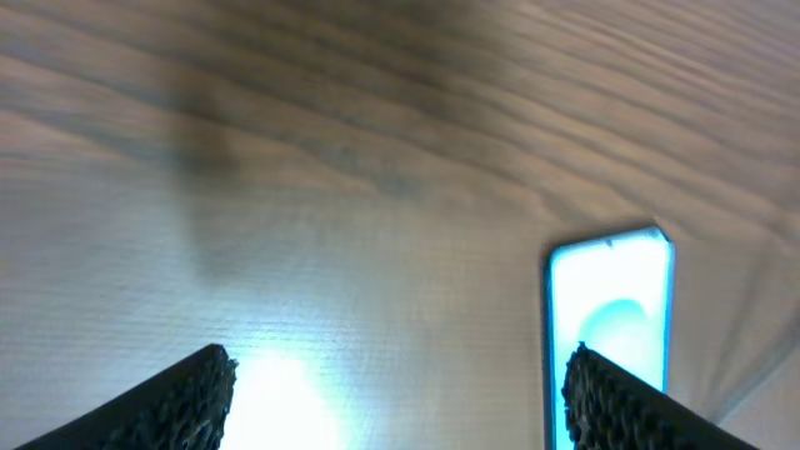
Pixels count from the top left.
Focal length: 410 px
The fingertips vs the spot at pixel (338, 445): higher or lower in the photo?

higher

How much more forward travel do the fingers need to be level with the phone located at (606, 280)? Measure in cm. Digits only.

9.7

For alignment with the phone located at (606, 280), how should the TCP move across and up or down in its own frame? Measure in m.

right: 0.101, then down: 0.040

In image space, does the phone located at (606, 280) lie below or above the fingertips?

above

